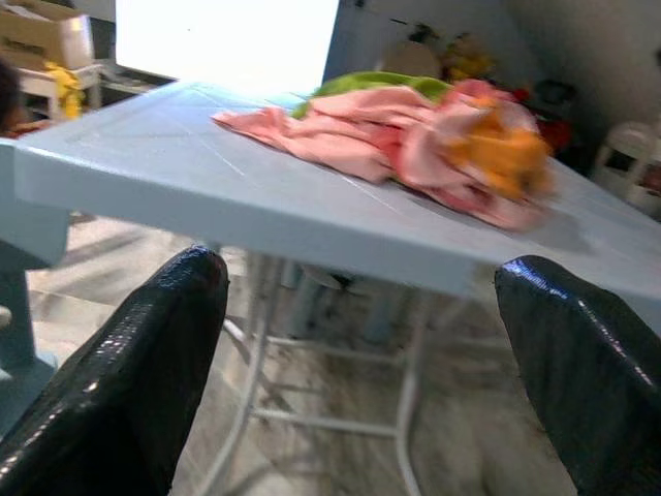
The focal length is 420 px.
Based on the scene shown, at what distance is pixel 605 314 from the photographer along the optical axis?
7.0cm

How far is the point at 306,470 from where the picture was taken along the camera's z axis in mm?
909

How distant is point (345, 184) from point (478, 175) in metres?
0.124

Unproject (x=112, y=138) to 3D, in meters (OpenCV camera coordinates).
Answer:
(-0.184, -0.089, 0.354)

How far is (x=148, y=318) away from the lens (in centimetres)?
6.6

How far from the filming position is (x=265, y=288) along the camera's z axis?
0.816 m

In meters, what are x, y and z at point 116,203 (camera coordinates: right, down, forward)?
(-0.160, -0.031, 0.312)

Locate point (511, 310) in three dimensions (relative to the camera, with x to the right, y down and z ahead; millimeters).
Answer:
(41, 15, 95)

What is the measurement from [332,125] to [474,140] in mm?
148

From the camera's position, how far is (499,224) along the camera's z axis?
377 mm

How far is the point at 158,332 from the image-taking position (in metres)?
0.066

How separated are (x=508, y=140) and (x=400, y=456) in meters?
0.722

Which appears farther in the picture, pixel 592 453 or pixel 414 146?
pixel 414 146

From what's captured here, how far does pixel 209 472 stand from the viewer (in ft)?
2.832

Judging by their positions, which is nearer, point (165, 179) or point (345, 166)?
point (165, 179)

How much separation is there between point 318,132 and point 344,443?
2.643ft

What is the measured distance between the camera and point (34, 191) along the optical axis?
0.310m

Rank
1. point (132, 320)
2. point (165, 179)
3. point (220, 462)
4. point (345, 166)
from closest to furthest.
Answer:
point (132, 320) → point (165, 179) → point (345, 166) → point (220, 462)

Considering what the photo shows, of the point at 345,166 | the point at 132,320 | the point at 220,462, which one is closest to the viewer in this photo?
the point at 132,320

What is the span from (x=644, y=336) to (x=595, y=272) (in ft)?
1.059

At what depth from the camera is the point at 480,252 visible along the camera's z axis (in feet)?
1.082

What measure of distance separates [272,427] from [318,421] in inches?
4.86

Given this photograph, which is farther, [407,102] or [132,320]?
[407,102]
